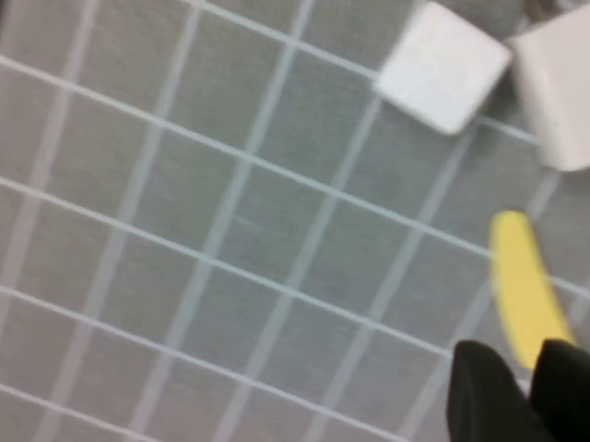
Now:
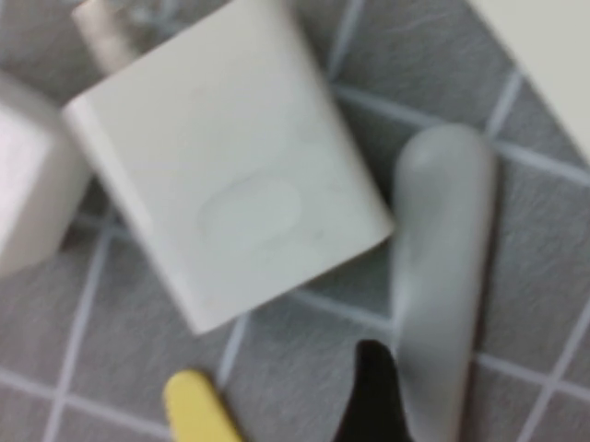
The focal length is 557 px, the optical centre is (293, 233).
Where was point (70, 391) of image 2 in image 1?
[430, 225]
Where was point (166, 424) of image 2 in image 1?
[488, 247]
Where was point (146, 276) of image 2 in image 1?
[496, 150]
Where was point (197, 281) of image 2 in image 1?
[582, 138]
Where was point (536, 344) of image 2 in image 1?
out of view
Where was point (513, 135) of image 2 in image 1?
out of view
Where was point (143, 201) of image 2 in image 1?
[560, 90]
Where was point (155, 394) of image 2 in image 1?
[486, 227]
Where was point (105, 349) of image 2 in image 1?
[459, 196]
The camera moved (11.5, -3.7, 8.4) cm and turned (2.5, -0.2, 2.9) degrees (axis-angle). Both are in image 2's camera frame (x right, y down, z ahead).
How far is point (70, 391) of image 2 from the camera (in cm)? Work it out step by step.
Match in image 1: (430, 225)
Lens distortion: small
Corrected for the turn = (430, 225) rotated by (-2.5, 0.2, -2.9) degrees = (432, 242)
Parallax in x = 432 - 70 = 362 px
Pixels from centre = 432 - 293 = 139 px
Depth = (focal length × move right - pixels from centre × move ahead) / parallax = (557 × 11.5 - 139 × 8.4) / 362 = (6405.5 - 1167.6) / 362 = 5237.9 / 362 = 14.5 cm
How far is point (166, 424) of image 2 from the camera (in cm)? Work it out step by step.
Match in image 1: (488, 247)
Lens distortion: small
Corrected for the turn = (488, 247) rotated by (-2.5, 0.2, -2.9) degrees = (492, 261)
Parallax in x = 492 - 166 = 326 px
Pixels from centre = 492 - 293 = 199 px
Depth = (focal length × move right - pixels from centre × move ahead) / parallax = (557 × 11.5 - 199 × 8.4) / 326 = (6405.5 - 1671.6) / 326 = 4733.9 / 326 = 14.5 cm
